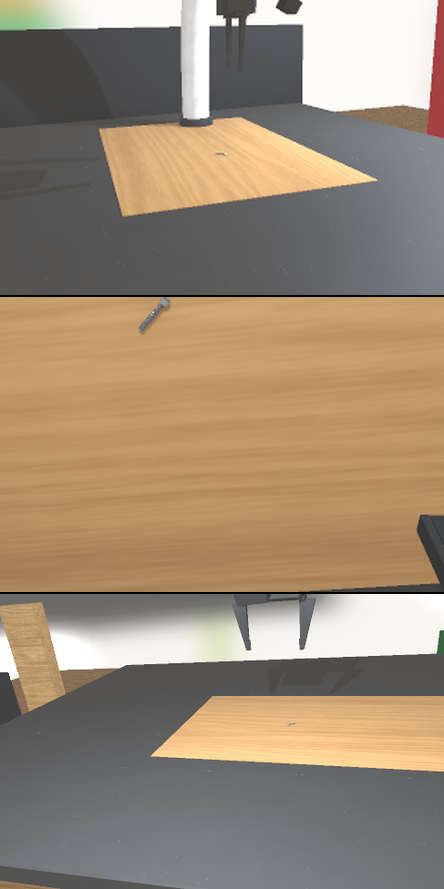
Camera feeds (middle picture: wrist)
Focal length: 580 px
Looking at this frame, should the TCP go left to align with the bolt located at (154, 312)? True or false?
True
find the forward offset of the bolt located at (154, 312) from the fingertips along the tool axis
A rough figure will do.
About 0.16 meters
